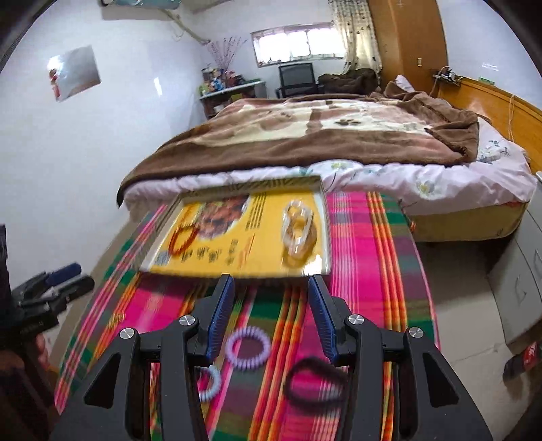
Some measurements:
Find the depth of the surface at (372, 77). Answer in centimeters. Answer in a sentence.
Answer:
Along the camera's viewing axis, the surface at (372, 77) is 168.1 centimeters out.
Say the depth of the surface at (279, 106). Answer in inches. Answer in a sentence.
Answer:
The z-distance from the camera to the surface at (279, 106) is 51.2 inches.
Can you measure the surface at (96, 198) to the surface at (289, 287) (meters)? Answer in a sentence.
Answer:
As the crow flies, the surface at (96, 198) to the surface at (289, 287) is 1.481 meters.
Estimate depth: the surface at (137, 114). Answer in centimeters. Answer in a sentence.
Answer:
From where the picture was taken, the surface at (137, 114) is about 130.8 centimeters away.
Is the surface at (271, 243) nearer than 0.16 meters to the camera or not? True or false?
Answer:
False.
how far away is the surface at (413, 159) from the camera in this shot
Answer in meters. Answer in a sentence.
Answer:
The surface at (413, 159) sits 0.551 meters from the camera.
